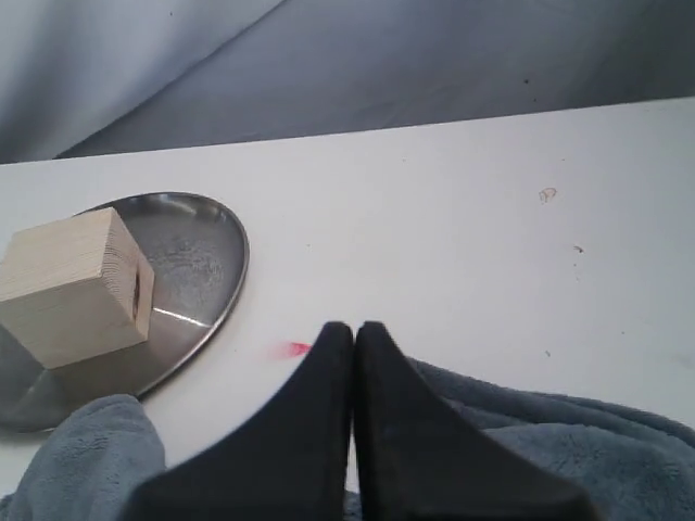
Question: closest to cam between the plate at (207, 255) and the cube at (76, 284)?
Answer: the cube

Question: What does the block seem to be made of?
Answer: Light-coloured wood

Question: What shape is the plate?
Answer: The plate is round.

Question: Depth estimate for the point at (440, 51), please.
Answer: 83.5 cm

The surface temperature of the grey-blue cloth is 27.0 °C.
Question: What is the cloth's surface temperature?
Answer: 27.0 °C

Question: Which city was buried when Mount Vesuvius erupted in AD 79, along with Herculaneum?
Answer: Pompeii was buried in the eruption.

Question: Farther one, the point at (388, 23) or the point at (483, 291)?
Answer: the point at (388, 23)

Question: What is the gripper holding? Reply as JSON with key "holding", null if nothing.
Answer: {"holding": null}

